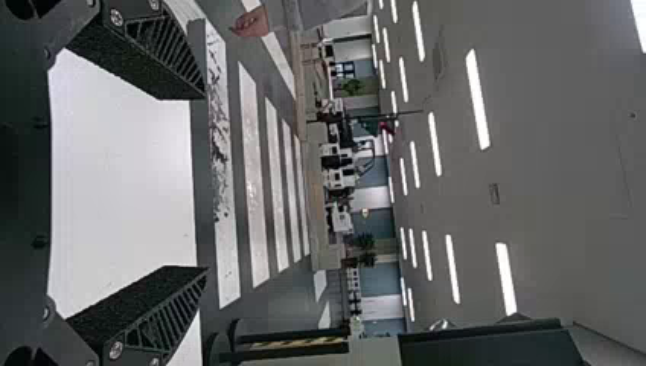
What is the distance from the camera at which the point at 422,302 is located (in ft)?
31.87

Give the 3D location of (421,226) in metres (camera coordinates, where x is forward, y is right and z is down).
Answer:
(8.803, 2.475, 1.195)

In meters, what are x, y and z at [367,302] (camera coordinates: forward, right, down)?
(14.907, 1.792, 5.467)

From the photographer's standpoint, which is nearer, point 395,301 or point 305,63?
point 305,63

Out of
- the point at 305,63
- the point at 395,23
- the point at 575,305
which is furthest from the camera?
the point at 395,23

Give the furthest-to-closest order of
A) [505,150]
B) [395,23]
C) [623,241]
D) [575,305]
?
[395,23] > [505,150] > [575,305] > [623,241]

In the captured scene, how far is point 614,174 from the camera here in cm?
210.0

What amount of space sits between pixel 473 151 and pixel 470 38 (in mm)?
1472

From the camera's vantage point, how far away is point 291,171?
5551 mm

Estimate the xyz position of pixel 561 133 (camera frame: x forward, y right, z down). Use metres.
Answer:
(2.593, 1.843, -0.381)

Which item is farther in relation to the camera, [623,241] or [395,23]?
[395,23]

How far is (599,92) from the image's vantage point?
2.15m

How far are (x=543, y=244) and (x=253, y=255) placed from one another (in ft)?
8.86

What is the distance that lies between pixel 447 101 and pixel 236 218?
4.15 metres

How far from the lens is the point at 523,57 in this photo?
9.896 ft

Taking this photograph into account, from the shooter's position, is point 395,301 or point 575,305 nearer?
point 575,305

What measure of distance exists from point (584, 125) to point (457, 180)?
3086 millimetres

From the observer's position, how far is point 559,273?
2.81 metres

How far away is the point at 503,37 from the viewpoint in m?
3.35

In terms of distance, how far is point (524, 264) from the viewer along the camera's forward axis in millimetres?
3407

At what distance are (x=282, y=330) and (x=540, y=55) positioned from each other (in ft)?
12.63

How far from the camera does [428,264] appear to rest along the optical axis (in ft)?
27.43

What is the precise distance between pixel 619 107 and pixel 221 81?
285.3cm
